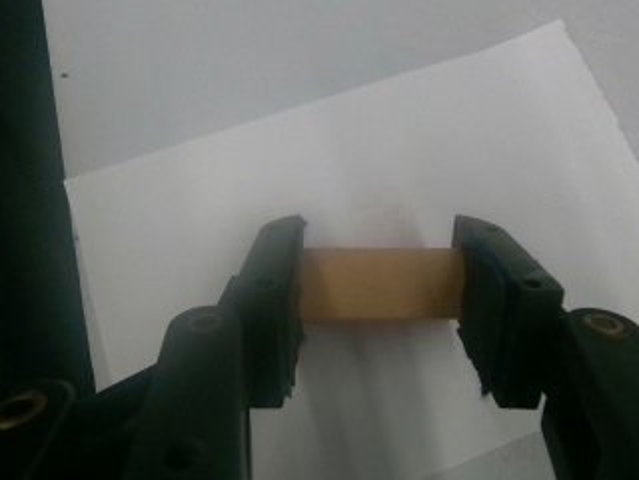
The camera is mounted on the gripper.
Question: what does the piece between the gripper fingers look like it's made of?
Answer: It looks like it's made of wood.

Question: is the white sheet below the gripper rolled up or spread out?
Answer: The white sheet is spread out.

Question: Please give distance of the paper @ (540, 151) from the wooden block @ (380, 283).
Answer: 7.0 cm

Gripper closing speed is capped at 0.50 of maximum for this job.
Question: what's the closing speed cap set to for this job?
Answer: The closing speed cap is 0.50 of maximum.

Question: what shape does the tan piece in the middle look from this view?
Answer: It looks like a rectangle.

